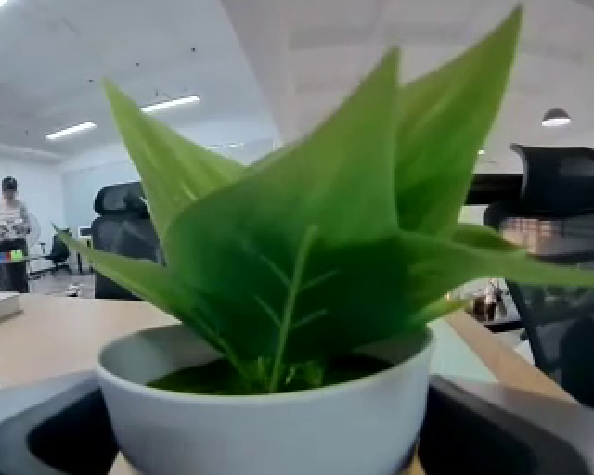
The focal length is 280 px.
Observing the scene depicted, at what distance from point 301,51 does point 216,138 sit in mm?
2270

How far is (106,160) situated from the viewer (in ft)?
16.707

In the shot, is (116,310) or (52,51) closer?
(116,310)

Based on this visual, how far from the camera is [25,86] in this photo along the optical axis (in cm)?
328.2

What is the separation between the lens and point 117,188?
4.207ft

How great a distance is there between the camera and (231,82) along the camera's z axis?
495.4cm

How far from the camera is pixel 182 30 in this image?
327.3 cm

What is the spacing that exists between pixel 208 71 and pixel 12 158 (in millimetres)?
4453

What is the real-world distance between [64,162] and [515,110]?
384.80 inches

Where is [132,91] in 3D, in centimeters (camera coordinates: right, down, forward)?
(-317.4, -291.2, 461.3)

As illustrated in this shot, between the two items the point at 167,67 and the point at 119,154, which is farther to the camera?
the point at 119,154

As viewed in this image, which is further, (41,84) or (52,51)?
(41,84)

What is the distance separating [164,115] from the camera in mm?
5103

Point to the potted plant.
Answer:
(277, 273)

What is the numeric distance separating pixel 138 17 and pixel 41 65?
197.9 cm

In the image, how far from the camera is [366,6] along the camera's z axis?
9.998ft

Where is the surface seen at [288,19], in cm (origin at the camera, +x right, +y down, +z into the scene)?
(-5.8, -295.2, 325.4)

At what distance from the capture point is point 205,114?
16.695 feet
